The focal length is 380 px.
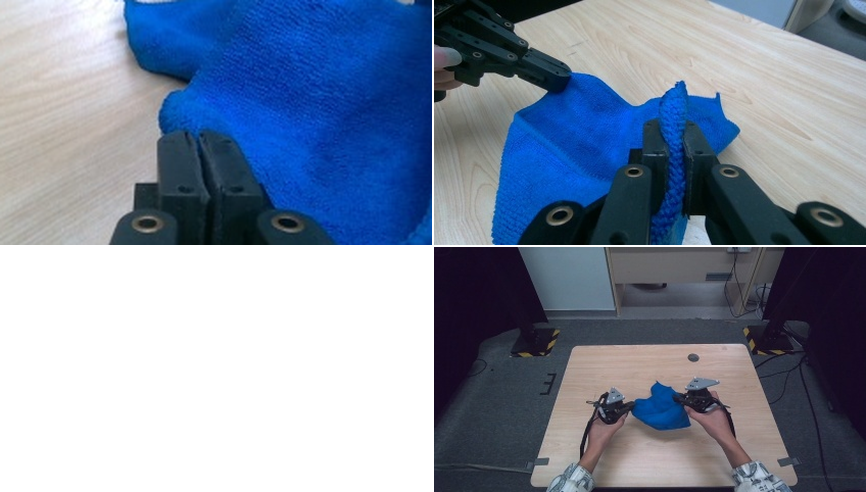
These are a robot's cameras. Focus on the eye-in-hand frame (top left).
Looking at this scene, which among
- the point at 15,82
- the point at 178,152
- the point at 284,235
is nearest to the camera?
the point at 284,235

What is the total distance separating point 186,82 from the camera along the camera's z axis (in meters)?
0.217

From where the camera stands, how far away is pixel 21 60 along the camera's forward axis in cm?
20.7

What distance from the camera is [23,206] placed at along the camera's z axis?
0.153 meters

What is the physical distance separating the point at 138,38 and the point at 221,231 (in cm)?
16.3

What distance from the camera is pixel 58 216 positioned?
15.4 centimetres

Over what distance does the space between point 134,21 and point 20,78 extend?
2.90 inches

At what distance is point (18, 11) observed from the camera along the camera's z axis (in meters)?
0.233

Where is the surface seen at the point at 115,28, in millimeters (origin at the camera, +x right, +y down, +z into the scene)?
(-64, -59, 237)

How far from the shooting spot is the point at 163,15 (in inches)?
9.08

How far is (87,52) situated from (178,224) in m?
0.170

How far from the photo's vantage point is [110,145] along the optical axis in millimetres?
182

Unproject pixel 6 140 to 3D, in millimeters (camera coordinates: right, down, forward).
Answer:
(-102, 8, 172)

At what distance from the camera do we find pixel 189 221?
0.257 ft

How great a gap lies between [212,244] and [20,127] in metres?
0.138

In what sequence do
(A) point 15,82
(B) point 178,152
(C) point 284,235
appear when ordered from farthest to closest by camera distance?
1. (A) point 15,82
2. (B) point 178,152
3. (C) point 284,235

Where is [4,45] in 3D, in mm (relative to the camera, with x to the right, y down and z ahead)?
(-125, -46, 212)

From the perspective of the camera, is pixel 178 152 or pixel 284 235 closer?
pixel 284 235

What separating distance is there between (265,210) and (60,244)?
106 millimetres

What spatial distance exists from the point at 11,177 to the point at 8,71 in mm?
70

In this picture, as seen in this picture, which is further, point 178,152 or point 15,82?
point 15,82

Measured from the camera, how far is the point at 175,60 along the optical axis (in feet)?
0.690
